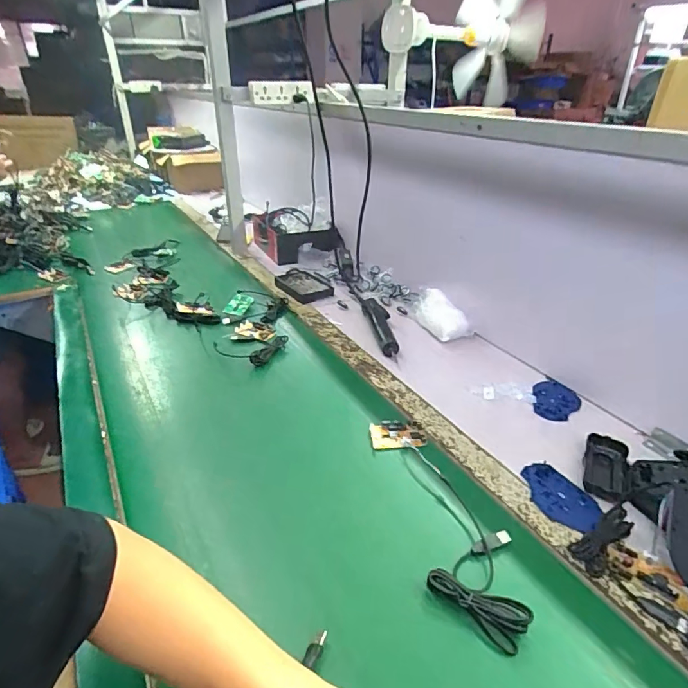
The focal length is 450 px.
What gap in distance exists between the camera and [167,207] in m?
2.187

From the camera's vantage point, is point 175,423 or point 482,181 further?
point 482,181

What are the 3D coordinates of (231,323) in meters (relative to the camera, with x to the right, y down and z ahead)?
(-0.244, -0.044, 0.982)

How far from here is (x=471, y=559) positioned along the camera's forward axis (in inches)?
19.37

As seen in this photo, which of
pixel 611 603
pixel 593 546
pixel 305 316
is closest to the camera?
pixel 611 603

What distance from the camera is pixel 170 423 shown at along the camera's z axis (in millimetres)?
712

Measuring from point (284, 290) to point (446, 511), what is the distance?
2.505 ft

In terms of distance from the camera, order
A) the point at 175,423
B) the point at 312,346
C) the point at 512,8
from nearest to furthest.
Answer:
the point at 175,423
the point at 312,346
the point at 512,8

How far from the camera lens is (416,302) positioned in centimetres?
102.1

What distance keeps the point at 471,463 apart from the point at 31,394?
1.537m

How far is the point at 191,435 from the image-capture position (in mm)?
687

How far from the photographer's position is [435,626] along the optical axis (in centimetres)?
43.4

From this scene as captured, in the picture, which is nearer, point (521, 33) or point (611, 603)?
point (611, 603)

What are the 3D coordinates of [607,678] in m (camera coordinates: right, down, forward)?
(0.229, 0.291, 0.393)

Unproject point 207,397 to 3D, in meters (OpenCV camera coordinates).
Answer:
(-0.233, 0.090, 0.770)

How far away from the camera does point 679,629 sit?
0.429 m

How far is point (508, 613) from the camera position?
1.403 ft

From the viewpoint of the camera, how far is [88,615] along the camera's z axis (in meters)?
0.324

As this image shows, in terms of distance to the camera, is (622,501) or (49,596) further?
(622,501)

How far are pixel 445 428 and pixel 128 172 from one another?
100.64 inches

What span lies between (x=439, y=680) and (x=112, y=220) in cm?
232.6

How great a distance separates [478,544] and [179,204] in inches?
83.67

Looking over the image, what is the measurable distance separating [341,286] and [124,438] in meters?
0.668
